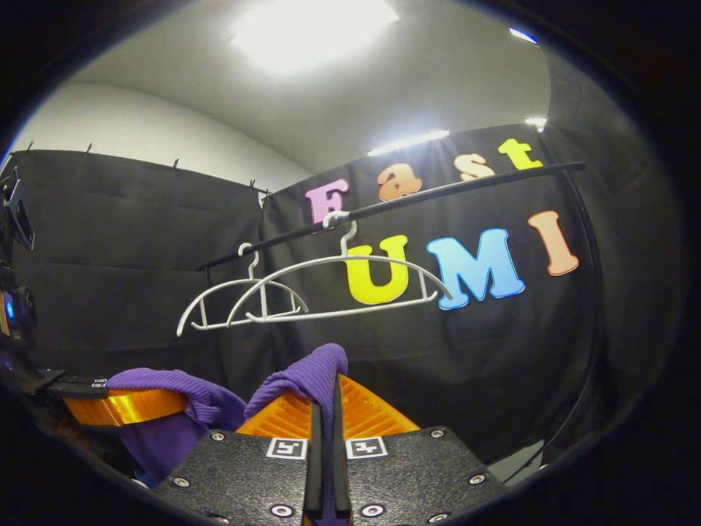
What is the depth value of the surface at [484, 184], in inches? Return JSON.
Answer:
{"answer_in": 11.6}
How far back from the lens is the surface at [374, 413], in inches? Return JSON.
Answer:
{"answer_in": 3.5}
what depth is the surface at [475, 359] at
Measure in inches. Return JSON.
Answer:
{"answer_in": 29.8}
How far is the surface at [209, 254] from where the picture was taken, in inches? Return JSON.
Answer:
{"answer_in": 41.1}
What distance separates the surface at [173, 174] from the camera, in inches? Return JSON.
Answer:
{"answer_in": 36.6}
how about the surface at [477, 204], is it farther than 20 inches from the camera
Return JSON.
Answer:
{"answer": true}
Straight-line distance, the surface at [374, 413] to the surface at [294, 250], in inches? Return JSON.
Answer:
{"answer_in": 49.6}
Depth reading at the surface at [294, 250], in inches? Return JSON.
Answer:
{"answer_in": 51.0}
